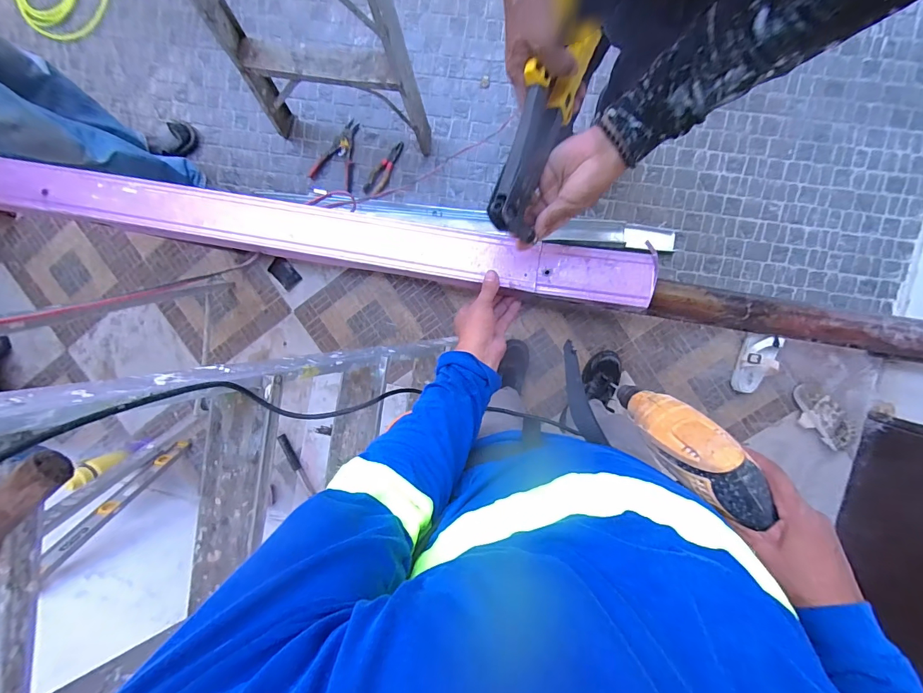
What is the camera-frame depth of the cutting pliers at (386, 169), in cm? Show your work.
Opposite edges: (399, 142), (371, 197)
Actual span across the view ≈ 20.4 cm
Span in the image = sqrt((399 - 371)^2 + (197 - 142)^2) = 62 px
Focal length ≈ 400 px
Distance from the camera = focal length * actual span / span in the image = 400 * 20.4 / 62 = 131.6 cm
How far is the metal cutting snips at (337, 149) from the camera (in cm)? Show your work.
Opposite edges: (359, 123), (311, 180)
Actual span across the view ≈ 25.0 cm
Span in the image = sqrt((359 - 311)^2 + (180 - 123)^2) = 75 px
Distance from the camera = focal length * actual span / span in the image = 400 * 25.0 / 75 = 133.3 cm
